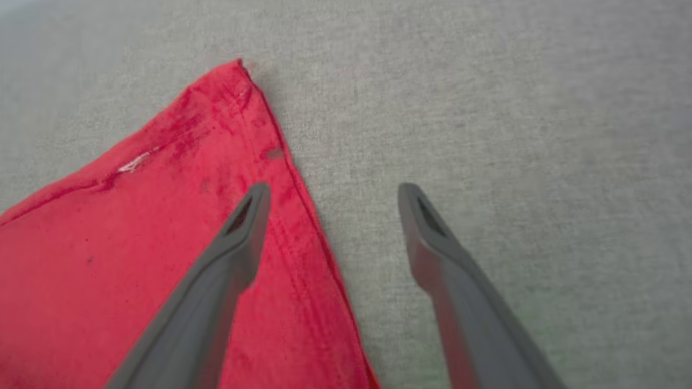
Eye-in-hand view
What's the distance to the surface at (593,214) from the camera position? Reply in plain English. In this image, the depth of the surface at (593,214) is roughly 125 millimetres.
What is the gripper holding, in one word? Nothing
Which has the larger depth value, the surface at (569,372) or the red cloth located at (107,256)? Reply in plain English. In terms of distance to the camera, between the surface at (569,372) and the red cloth located at (107,256) the larger belongs to the red cloth located at (107,256).
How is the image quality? The image is fairly soft, with the gripper fingers blurred and the lighting dull but even.
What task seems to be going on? The gripper seems to be about to handle a piece of fabric, perhaps to pick up or fold it.
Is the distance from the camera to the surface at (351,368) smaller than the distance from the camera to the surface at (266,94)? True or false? true
